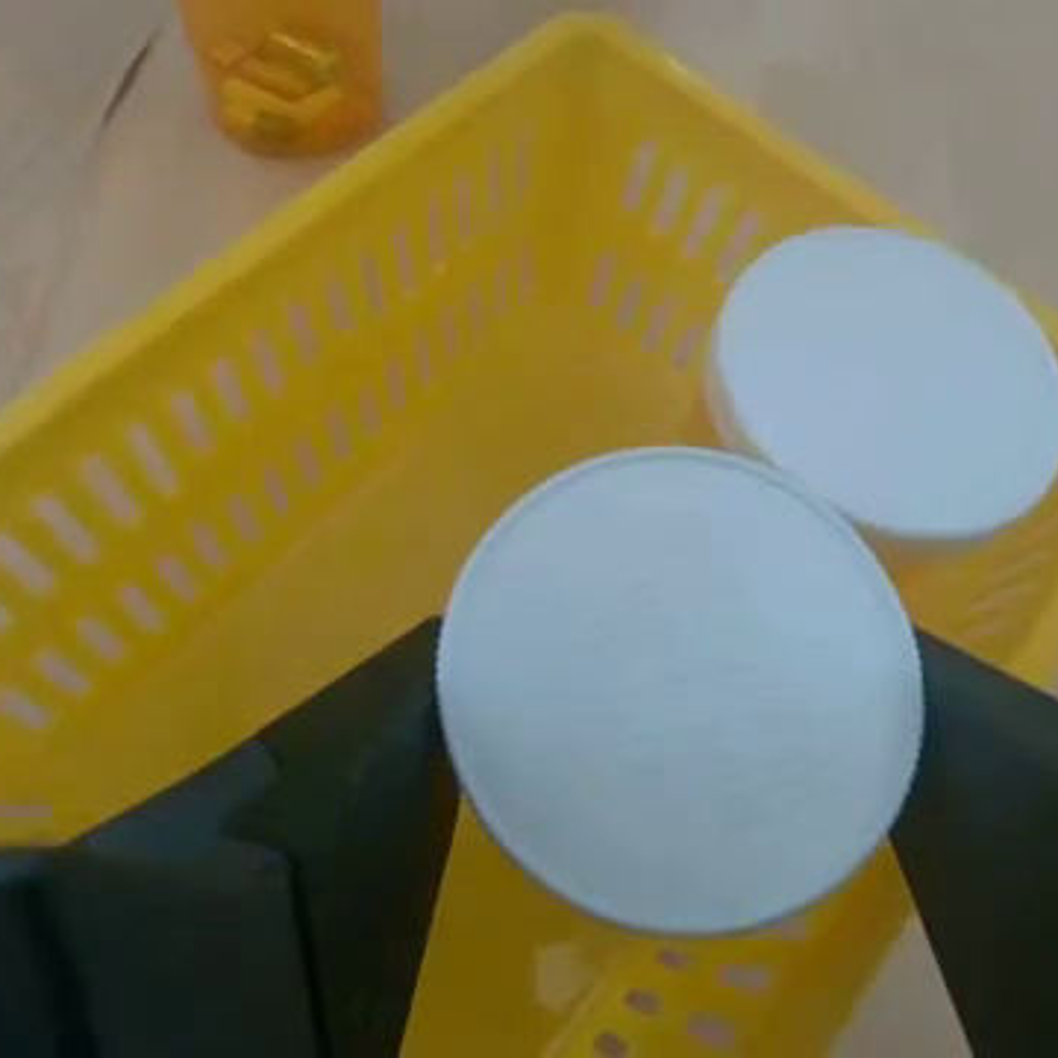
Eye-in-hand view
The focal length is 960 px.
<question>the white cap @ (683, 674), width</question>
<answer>4.6 cm.</answer>
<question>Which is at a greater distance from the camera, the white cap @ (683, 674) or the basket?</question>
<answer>The basket.</answer>
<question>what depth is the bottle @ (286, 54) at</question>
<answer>18.6 cm.</answer>
